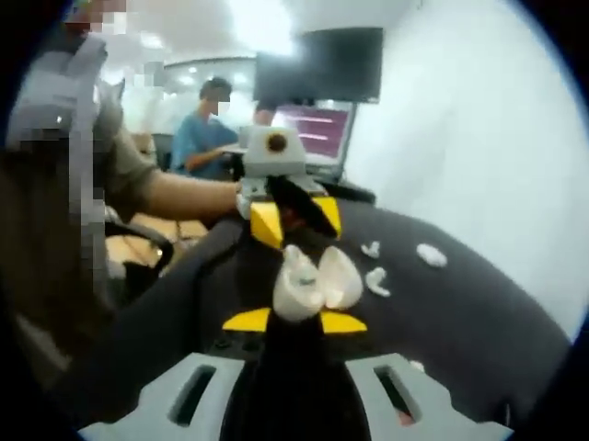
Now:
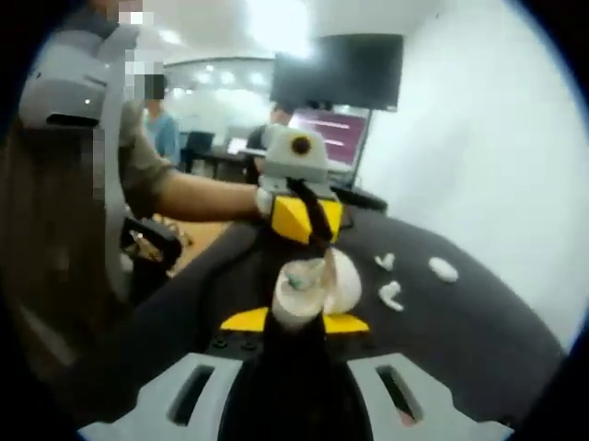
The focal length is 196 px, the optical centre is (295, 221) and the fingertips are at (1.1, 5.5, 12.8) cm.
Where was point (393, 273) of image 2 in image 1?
[379, 260]
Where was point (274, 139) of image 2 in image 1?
[251, 138]
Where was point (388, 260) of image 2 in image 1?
[374, 248]
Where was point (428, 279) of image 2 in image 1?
[416, 266]
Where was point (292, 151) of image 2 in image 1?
[267, 149]
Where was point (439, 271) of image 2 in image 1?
[427, 257]
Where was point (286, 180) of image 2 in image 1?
[268, 177]
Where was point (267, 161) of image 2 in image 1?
[249, 158]
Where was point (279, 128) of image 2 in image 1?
[255, 127]
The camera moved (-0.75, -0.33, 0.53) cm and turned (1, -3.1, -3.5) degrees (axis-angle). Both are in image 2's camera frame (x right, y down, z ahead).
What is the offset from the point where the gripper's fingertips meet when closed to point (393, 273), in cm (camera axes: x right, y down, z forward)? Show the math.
Same point in image 1: (379, 260)
Lens distortion: too large to triangulate
Depth ≈ 23.0 cm
Right of the camera ≈ 13.0 cm
Down from the camera ≈ 6.9 cm
Offset = (right, down, depth) - fingertips = (13.0, 6.9, 23.0) - (1.1, 5.5, 12.8) = (11.9, 1.4, 10.2) cm
Between the fingers? no
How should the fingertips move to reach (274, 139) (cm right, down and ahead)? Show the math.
Same point in image 1: (251, 138)
Lens distortion: small
Without the rotation = (251, 138) rotated by (-1, 3.1, 3.5) degrees = (267, 141)
Shift in x = 267 - 274 = -7 px, too small to triangulate
Depth ≈ 21.8 cm
Right of the camera ≈ -2.5 cm
Down from the camera ≈ -9.9 cm
Offset = (right, down, depth) - fingertips = (-2.5, -9.9, 21.8) - (1.1, 5.5, 12.8) = (-3.6, -15.4, 9.0) cm
Between the fingers? no
